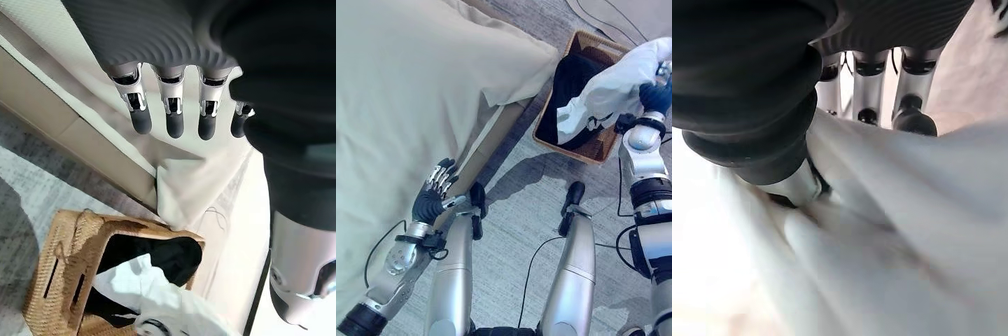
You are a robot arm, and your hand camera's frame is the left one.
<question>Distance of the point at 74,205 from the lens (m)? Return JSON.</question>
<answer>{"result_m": 0.58}</answer>
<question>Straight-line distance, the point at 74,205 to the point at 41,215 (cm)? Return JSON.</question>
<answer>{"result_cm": 7}</answer>
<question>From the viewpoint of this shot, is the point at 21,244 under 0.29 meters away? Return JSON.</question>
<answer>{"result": false}</answer>
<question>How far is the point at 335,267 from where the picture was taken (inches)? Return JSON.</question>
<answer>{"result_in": 3}</answer>
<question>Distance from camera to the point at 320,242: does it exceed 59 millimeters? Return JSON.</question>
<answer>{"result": true}</answer>
